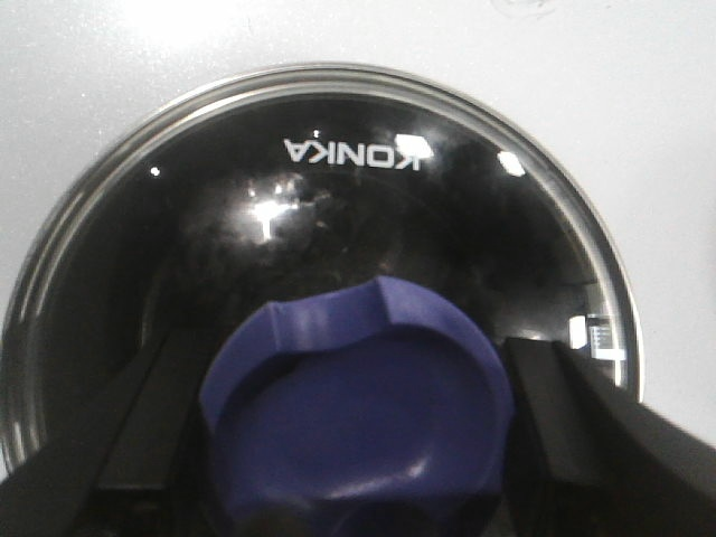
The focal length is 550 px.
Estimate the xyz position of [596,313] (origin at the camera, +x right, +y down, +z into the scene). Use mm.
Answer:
(66, 20, 154)

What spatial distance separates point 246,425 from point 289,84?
0.099 m

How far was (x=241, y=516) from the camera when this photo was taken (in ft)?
0.286

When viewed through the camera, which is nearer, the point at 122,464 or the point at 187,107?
the point at 122,464

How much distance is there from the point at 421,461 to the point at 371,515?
0.011m

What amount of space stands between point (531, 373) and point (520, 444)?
0.53 inches

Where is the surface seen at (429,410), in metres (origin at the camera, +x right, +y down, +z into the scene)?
(0.012, 0.027, 0.091)

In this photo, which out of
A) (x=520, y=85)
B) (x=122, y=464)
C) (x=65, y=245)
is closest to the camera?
(x=122, y=464)

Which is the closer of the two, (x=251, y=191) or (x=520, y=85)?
(x=251, y=191)

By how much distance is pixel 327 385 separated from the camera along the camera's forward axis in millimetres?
90

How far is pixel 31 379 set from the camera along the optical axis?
0.144 m

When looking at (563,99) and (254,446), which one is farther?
(563,99)

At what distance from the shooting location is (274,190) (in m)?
0.160

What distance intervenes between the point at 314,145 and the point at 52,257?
3.00 inches

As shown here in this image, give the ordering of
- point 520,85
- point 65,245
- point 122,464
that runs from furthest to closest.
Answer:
point 520,85 → point 65,245 → point 122,464

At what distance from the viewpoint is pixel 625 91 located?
0.836 feet

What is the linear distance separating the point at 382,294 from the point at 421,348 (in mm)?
11

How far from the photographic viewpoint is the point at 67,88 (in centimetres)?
23.3

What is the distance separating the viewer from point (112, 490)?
7.0 centimetres

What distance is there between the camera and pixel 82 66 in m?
0.233

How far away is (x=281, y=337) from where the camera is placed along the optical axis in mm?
87

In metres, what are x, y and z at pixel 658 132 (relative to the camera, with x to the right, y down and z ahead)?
(0.138, -0.051, 0.256)
